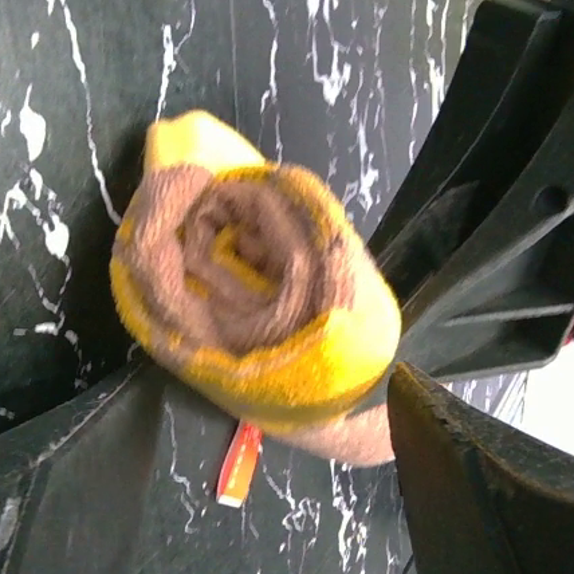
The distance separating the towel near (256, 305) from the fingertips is 1.5in.
